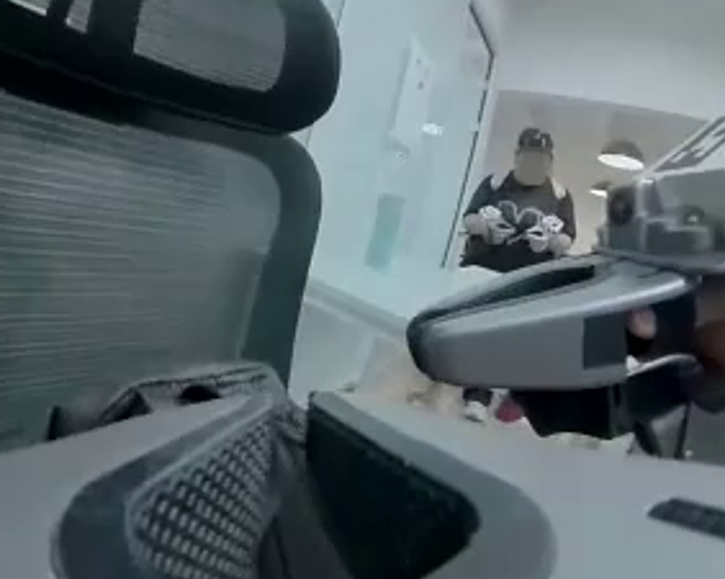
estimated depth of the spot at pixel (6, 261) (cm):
19
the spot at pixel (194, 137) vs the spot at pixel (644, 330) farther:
spot at pixel (194, 137)
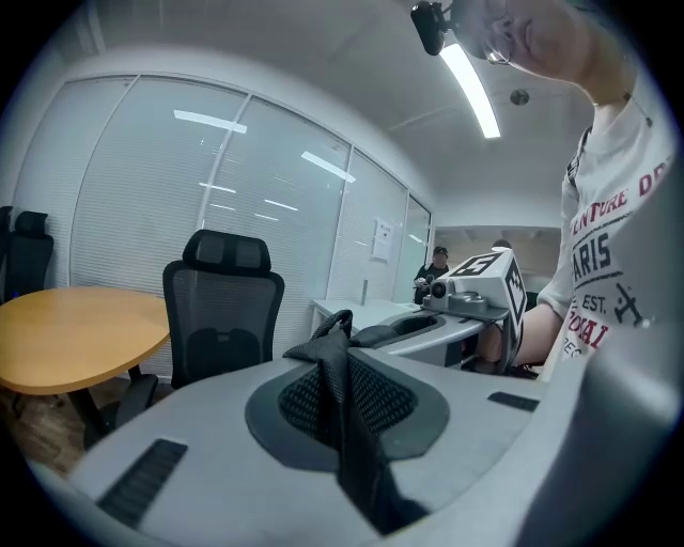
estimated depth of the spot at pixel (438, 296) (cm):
16
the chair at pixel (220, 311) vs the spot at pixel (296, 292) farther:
spot at pixel (296, 292)
